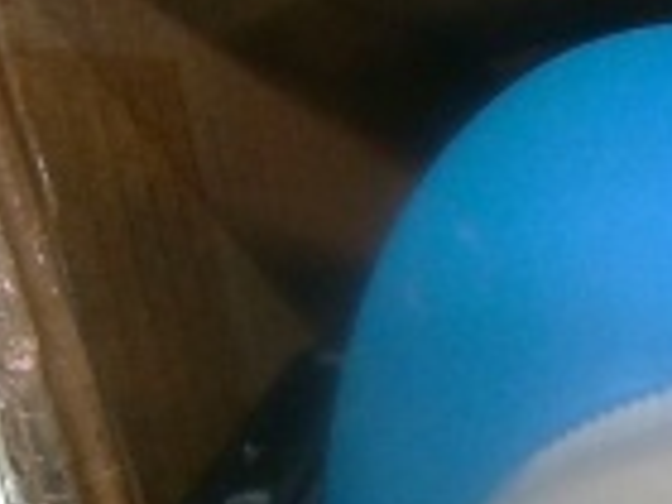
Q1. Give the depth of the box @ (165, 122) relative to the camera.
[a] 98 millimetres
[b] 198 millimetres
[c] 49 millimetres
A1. a

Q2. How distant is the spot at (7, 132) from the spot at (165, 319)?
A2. 19 millimetres

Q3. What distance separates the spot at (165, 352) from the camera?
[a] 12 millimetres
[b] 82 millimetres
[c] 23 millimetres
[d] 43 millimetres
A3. b

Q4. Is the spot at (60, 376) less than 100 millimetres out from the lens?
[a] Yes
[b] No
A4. a

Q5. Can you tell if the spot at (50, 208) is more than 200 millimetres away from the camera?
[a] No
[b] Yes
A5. a

